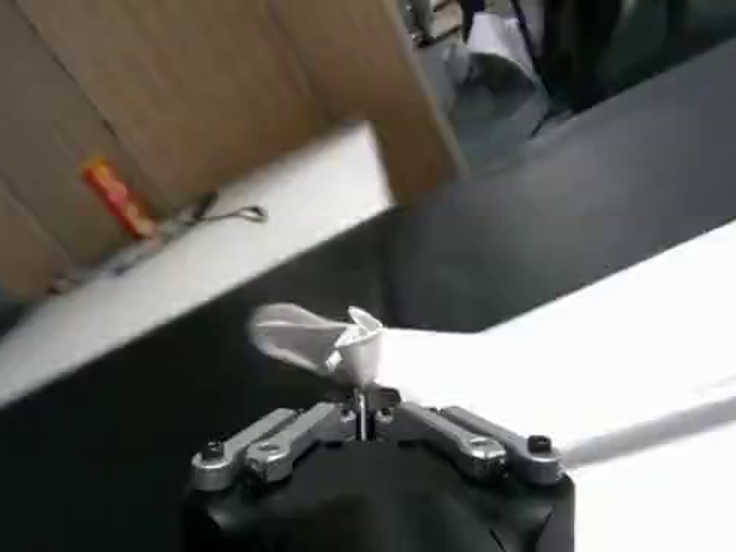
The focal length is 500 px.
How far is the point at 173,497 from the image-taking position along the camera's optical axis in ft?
1.186

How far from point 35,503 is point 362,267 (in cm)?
38.6

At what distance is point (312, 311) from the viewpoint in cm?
49.0

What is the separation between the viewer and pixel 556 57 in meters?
1.645

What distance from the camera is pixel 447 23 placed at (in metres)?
5.216

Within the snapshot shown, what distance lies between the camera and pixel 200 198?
121.2 cm

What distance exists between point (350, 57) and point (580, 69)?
857 millimetres

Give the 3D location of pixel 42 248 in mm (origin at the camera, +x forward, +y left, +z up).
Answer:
(1380, 950, 81)

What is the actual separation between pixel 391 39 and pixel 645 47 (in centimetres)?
86.6

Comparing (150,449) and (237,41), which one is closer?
(150,449)

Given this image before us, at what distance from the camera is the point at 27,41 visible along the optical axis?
1.098m

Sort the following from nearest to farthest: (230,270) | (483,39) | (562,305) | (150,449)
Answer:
(562,305), (150,449), (230,270), (483,39)

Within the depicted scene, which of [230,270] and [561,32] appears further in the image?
[561,32]

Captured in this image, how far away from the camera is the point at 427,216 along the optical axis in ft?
1.752

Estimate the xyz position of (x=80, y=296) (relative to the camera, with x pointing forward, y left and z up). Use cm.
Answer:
(107.8, 65.3, -4.6)

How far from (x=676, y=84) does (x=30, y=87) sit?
52.24 inches

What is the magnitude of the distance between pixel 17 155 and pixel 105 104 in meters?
0.299

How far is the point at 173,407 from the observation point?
1.539 ft

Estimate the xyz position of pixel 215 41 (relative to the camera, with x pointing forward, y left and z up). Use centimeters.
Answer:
(118.8, 37.6, 57.6)

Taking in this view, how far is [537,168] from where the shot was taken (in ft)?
1.632

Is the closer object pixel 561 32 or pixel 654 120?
pixel 654 120

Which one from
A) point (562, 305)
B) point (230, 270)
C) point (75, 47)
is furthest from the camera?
point (75, 47)

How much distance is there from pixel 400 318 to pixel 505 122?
2798mm
